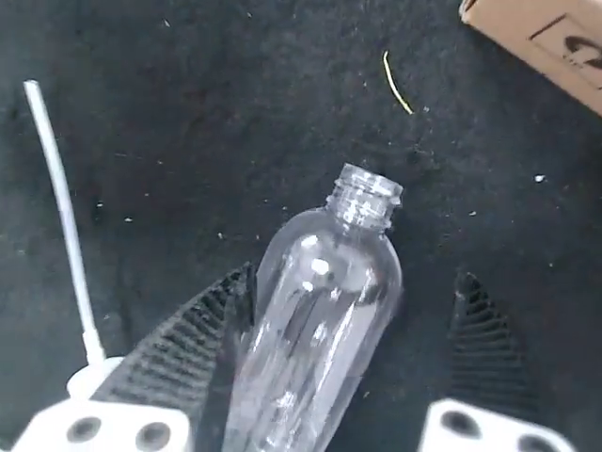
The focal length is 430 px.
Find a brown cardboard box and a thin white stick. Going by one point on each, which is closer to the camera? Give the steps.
Brown cardboard box: at (555, 35), depth ≈ 10.1 cm
Thin white stick: at (95, 352), depth ≈ 17.1 cm
Compare the depths: 10.1 < 17.1
Answer: brown cardboard box
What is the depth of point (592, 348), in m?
0.137
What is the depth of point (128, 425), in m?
0.074
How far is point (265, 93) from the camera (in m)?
0.143
